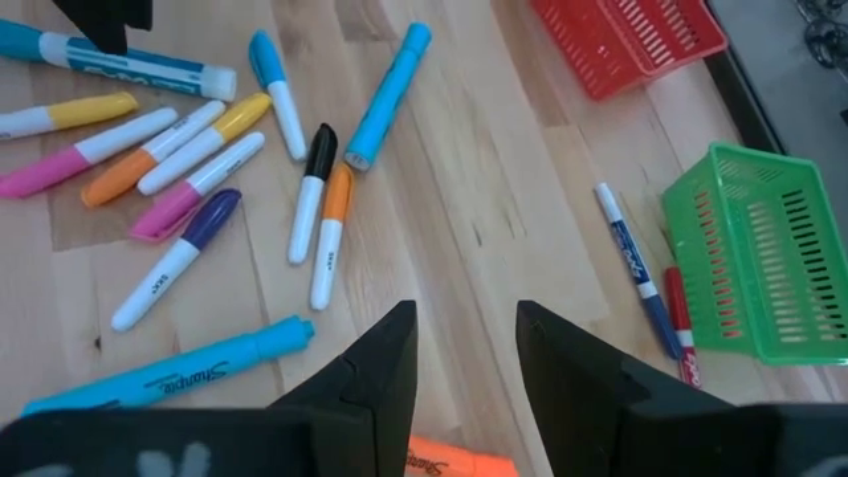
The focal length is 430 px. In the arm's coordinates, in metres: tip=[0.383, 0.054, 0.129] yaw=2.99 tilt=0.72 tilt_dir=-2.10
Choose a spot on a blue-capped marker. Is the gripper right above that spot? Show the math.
Blue-capped marker: pixel (207, 223)
Spot straight below the gripper: (363, 345)
Error right in the picture ≈ -0.088 m
Error up in the picture ≈ 0.059 m
Picture right, in the arm's axes = (cos(yaw), sin(yaw)) = (cos(2.99), sin(2.99)) = (-0.989, 0.151)
Picture up, in the arm's axes = (-sin(yaw), cos(yaw)) = (-0.151, -0.989)
Move = error right × picture right + error up × picture up = -0.088 × (-0.989, 0.151) + 0.059 × (-0.151, -0.989) = (0.078, -0.072) m
Goal = tip + move = (0.383, 0.054) + (0.078, -0.072) = (0.461, -0.018) m
Length of the move = √(0.078² + (-0.072)²) = 0.106 m
Lined up (within 0.02 m)? 0.106 ≥ 0.02, so no
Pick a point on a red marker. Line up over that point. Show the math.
Red marker: pixel (679, 292)
Spot straight below the gripper: (363, 345)
Error right in the picture ≈ 0.232 m
Error up in the picture ≈ 0.044 m
Picture right, in the arm's axes = (cos(yaw), sin(yaw)) = (cos(2.99), sin(2.99)) = (-0.989, 0.151)
Picture up, in the arm's axes = (-sin(yaw), cos(yaw)) = (-0.151, -0.989)
Move = error right × picture right + error up × picture up = 0.232 × (-0.989, 0.151) + 0.044 × (-0.151, -0.989) = (-0.236, -0.008) m
Goal = tip + move = (0.383, 0.054) + (-0.236, -0.008) = (0.147, 0.046) m
Length of the move = √((-0.236)² + (-0.008)²) = 0.236 m
Lined up already (within 0.02 m)? 0.236 ≥ 0.02, so no
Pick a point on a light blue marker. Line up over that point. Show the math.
Light blue marker: pixel (172, 376)
Spot straight below the gripper: (363, 345)
Error right in the picture ≈ -0.091 m
Error up in the picture ≈ -0.018 m
Picture right, in the arm's axes = (cos(yaw), sin(yaw)) = (cos(2.99), sin(2.99)) = (-0.989, 0.151)
Picture up, in the arm's axes = (-sin(yaw), cos(yaw)) = (-0.151, -0.989)
Move = error right × picture right + error up × picture up = -0.091 × (-0.989, 0.151) + (-0.018) × (-0.151, -0.989) = (0.093, 0.004) m
Goal = tip + move = (0.383, 0.054) + (0.093, 0.004) = (0.476, 0.058) m
Length of the move = √(0.093² + 0.004²) = 0.093 m
Lined up already (within 0.02 m)? 0.093 ≥ 0.02, so no
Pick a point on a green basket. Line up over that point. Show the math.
Green basket: pixel (755, 237)
Spot straight below the gripper: (363, 345)
Error right in the picture ≈ 0.330 m
Error up in the picture ≈ 0.097 m
Picture right, in the arm's axes = (cos(yaw), sin(yaw)) = (cos(2.99), sin(2.99)) = (-0.989, 0.151)
Picture up, in the arm's axes = (-sin(yaw), cos(yaw)) = (-0.151, -0.989)
Move = error right × picture right + error up × picture up = 0.330 × (-0.989, 0.151) + 0.097 × (-0.151, -0.989) = (-0.341, -0.046) m
Goal = tip + move = (0.383, 0.054) + (-0.341, -0.046) = (0.042, 0.008) m
Length of the move = √((-0.341)² + (-0.046)²) = 0.344 m
Lined up already (within 0.02 m)? 0.344 ≥ 0.02, so no
